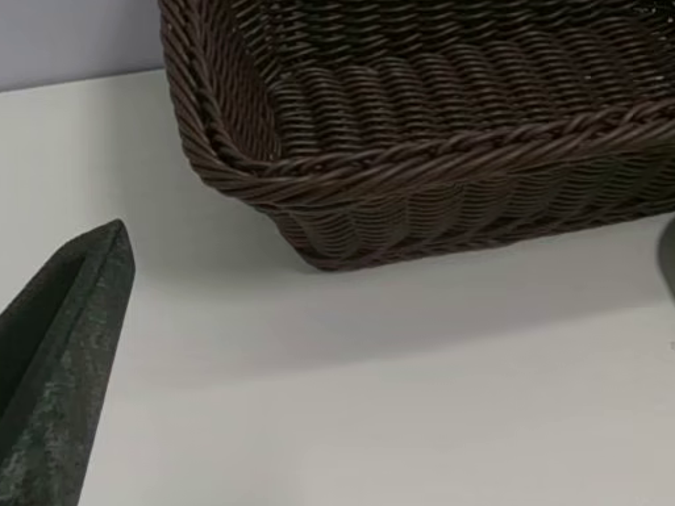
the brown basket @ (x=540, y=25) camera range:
47.1 cm
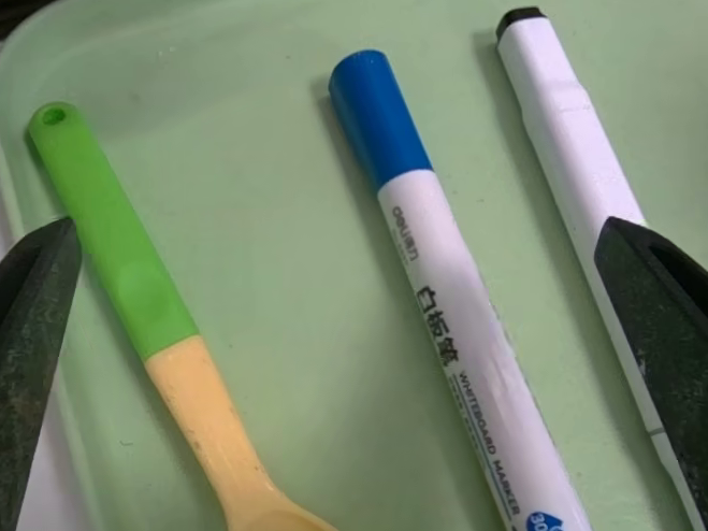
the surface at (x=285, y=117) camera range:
19.5 cm
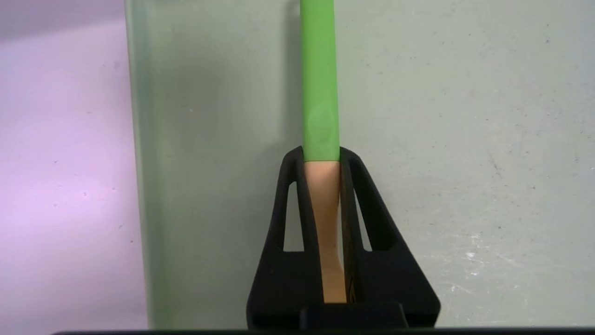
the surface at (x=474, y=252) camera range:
13.5 cm
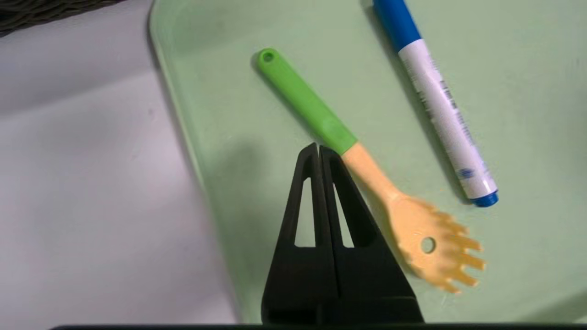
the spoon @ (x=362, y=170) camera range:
17.6 cm
